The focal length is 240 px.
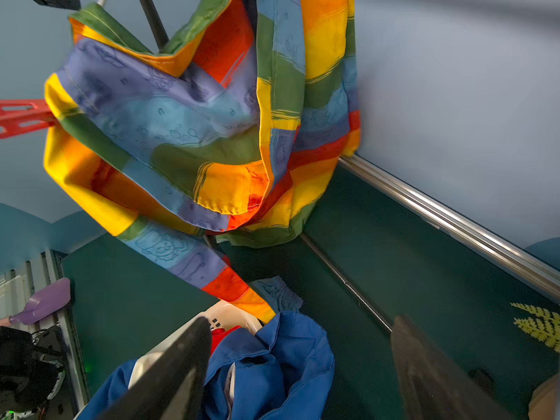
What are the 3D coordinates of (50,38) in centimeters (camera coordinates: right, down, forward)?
(-42.8, -30.0, 45.7)

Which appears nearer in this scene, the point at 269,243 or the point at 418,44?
the point at 418,44

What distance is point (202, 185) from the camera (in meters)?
0.299

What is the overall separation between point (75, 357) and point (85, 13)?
0.549 metres

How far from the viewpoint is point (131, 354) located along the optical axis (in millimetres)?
478

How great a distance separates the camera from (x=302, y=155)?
412 millimetres

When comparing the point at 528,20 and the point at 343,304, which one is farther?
the point at 343,304

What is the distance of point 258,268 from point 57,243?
0.531m

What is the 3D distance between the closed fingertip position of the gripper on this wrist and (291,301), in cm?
40.1

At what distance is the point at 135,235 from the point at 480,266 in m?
0.651

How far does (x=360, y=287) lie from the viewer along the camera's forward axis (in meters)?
0.505

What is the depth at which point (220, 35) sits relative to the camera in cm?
22.7

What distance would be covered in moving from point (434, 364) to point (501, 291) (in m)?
0.583

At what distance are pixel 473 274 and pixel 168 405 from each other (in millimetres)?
621

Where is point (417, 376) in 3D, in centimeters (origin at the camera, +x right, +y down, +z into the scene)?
(4.6, 5.2, 7.8)

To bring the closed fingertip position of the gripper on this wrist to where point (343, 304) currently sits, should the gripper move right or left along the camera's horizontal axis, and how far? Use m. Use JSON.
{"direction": "right", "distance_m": 0.126}

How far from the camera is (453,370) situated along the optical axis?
0.066 meters

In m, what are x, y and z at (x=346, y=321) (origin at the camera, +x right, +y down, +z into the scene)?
(0.134, 0.206, 0.468)

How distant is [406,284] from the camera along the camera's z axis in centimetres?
49.6

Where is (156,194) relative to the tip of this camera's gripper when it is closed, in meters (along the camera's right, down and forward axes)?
(-0.138, -0.062, 0.163)

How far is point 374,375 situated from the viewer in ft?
1.350

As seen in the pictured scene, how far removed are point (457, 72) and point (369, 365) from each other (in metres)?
0.502

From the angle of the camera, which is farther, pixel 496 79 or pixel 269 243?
pixel 269 243

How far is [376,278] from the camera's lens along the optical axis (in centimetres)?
51.2

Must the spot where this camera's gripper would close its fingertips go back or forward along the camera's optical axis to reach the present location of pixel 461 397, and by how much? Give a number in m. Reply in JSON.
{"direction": "back", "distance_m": 0.039}

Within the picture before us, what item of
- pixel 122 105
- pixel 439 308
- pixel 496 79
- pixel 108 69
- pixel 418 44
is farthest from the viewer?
pixel 439 308

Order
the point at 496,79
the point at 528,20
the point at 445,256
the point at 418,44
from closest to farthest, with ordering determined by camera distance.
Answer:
the point at 528,20
the point at 496,79
the point at 418,44
the point at 445,256
